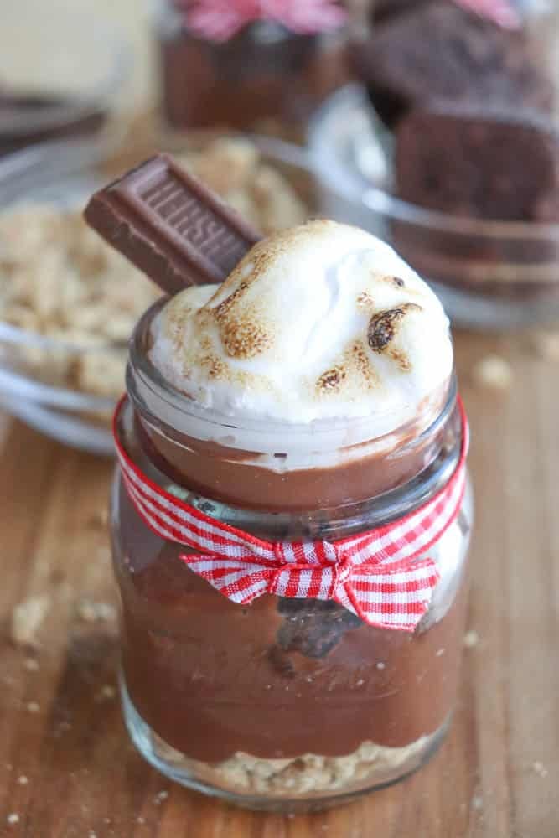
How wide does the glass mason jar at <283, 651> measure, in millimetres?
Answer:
70 mm
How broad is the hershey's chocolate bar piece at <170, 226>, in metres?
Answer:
0.022 m
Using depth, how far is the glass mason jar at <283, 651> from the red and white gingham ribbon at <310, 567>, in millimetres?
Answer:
21 mm
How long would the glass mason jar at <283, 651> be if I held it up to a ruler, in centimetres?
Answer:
10.7 cm
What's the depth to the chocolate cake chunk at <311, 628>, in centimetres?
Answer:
31.4 cm
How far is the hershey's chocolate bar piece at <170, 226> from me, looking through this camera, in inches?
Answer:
12.8 in
